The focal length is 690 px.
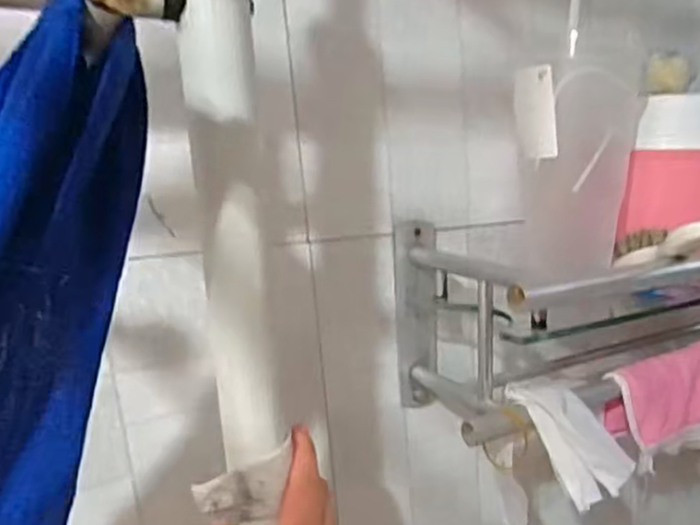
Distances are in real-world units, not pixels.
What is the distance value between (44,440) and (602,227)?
41.7cm

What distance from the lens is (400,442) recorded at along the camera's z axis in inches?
23.35

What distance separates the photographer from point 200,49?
13.47 inches

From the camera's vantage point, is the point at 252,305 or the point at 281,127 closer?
the point at 252,305

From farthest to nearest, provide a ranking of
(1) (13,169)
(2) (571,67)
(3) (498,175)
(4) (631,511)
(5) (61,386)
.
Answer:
(4) (631,511)
(3) (498,175)
(2) (571,67)
(5) (61,386)
(1) (13,169)

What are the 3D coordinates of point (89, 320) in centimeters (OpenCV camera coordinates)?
(-10.7, 2.7, 31.0)

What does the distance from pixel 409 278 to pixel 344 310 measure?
0.063 metres

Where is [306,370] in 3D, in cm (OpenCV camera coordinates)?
(-3.3, 8.8, 55.6)

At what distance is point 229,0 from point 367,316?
287mm

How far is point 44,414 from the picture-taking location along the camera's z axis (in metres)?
0.305

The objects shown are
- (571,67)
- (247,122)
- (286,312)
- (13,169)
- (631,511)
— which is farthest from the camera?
(631,511)

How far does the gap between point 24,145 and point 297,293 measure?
11.79 inches

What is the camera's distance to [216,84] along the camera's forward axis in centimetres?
34.3

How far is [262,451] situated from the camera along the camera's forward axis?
371mm

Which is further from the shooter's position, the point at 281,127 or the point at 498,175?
the point at 498,175

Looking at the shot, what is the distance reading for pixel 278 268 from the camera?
0.535m

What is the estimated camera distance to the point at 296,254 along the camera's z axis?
54.2 cm

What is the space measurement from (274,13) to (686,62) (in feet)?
1.126

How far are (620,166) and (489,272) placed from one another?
14.3 cm

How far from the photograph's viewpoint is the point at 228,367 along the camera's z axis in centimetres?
37.0

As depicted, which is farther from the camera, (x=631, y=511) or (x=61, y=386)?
(x=631, y=511)

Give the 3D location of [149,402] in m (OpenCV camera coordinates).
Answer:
(-0.137, 0.100, 0.499)

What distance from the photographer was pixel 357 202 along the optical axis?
557 mm
